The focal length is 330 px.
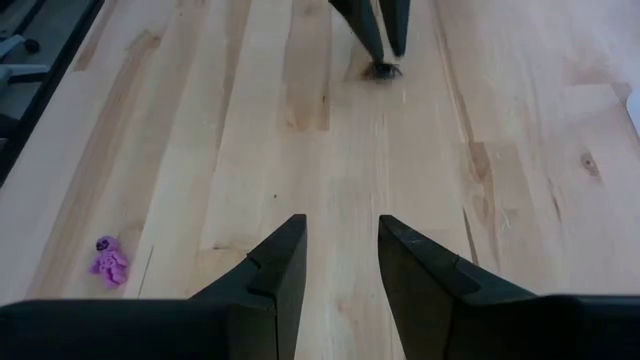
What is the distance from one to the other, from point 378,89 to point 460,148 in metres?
0.08

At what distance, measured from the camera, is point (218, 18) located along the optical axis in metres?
0.34

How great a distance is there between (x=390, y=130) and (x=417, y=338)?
0.18 m

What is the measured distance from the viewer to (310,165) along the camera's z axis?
238mm

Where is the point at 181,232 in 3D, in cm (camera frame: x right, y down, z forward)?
(-9.4, 3.7, 22.7)

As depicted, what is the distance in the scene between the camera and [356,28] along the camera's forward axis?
0.23 metres

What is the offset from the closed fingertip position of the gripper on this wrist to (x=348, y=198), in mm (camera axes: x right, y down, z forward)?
(11, -6, 113)

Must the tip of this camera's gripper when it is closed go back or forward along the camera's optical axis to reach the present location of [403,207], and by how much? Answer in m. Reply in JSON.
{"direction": "forward", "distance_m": 0.105}

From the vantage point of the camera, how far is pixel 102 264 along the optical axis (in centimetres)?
21.2

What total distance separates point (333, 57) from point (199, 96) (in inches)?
4.86

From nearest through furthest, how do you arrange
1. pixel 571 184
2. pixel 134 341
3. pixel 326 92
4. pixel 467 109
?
pixel 134 341
pixel 571 184
pixel 467 109
pixel 326 92

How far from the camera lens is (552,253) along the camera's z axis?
0.616 ft

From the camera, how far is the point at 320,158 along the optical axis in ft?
0.79

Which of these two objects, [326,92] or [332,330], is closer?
[332,330]

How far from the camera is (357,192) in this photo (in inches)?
8.80

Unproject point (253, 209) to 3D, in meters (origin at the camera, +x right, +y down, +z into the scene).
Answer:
(-0.044, 0.021, 0.228)

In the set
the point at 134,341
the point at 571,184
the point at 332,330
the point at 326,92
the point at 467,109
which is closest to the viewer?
the point at 134,341

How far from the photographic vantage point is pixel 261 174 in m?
0.24

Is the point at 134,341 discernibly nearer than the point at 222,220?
Yes

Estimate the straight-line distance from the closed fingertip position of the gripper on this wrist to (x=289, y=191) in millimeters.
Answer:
126

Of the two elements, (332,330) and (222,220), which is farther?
(222,220)

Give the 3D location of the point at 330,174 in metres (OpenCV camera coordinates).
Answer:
(0.010, -0.004, 0.233)

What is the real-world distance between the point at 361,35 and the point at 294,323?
0.693 ft

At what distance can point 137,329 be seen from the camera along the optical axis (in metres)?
0.04

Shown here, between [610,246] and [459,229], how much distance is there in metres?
0.08

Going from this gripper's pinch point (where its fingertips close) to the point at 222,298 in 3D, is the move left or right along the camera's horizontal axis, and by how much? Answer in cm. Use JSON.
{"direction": "left", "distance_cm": 2.7}

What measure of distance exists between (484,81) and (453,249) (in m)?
0.14
